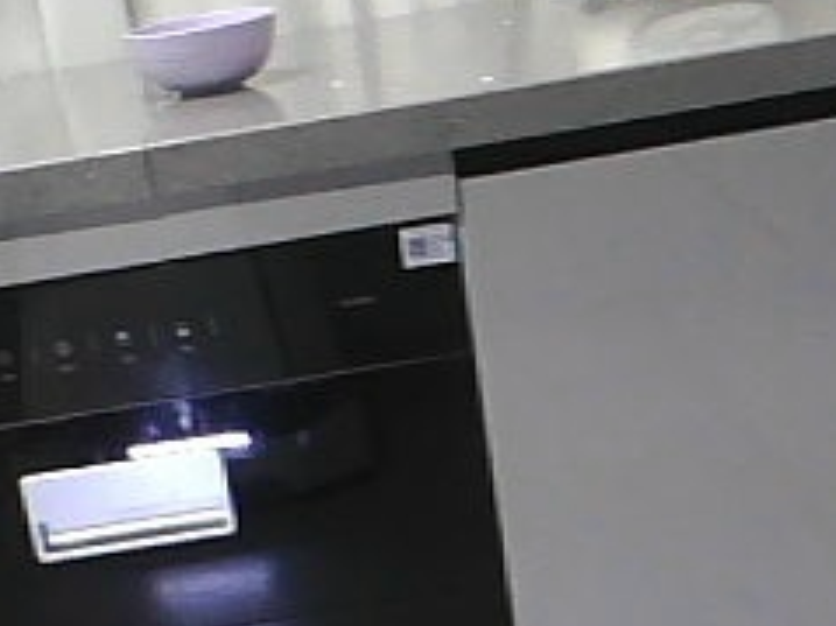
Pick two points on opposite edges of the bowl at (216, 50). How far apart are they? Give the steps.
True size ≈ 11.5 cm
Opposite edges: (136, 62), (271, 43)
Apparent size = √((271 − 136)² + (62 − 43)²) = 136 px
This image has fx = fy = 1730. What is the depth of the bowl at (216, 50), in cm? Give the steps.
Depth = focal length × true size ÷ apparent size = 1730 × 11.5 ÷ 136 = 146.3 cm
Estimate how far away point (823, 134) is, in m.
1.30
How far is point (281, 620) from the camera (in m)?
1.44
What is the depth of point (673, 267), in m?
1.34
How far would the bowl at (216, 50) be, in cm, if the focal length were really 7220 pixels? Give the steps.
Depth = focal length × true size ÷ apparent size = 7220 × 11.5 ÷ 136 = 610.5 cm
